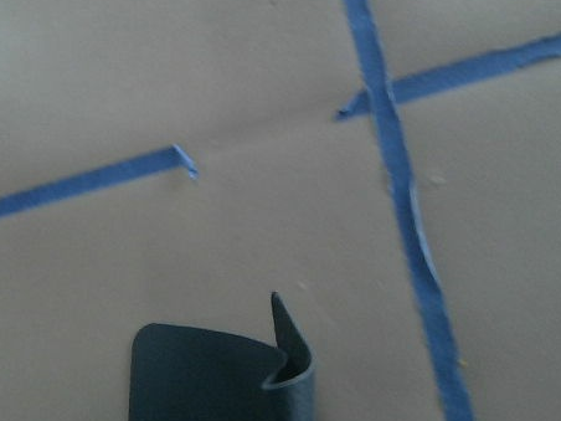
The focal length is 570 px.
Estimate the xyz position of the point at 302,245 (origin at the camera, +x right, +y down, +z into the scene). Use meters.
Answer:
(0.009, 0.014, 0.228)

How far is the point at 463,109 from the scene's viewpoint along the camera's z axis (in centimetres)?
21.5

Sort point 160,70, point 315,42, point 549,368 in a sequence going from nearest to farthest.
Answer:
point 549,368 < point 315,42 < point 160,70

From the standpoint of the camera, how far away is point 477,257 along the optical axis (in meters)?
0.209

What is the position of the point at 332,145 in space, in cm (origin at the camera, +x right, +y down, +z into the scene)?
(2.0, -2.6, 22.8)

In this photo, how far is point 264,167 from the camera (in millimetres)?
236

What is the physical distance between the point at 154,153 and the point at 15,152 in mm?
78

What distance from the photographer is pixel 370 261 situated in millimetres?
220

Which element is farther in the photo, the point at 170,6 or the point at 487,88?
the point at 170,6

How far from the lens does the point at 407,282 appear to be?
21.6cm

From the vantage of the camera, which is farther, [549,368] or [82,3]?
[82,3]

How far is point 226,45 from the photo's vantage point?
0.245 m

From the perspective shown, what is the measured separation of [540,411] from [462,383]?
26 millimetres

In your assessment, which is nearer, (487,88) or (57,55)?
(487,88)

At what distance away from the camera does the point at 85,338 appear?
254 millimetres

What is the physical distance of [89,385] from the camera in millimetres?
251

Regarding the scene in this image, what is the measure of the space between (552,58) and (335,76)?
78 mm

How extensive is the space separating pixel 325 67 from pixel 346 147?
34 millimetres

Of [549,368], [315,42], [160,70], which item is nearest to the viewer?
[549,368]

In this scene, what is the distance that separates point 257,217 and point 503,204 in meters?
0.092

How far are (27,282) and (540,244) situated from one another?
21.8 centimetres

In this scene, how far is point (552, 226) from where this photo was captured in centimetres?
20.3

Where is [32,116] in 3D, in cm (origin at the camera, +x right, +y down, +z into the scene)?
(-12.1, -4.6, 27.3)
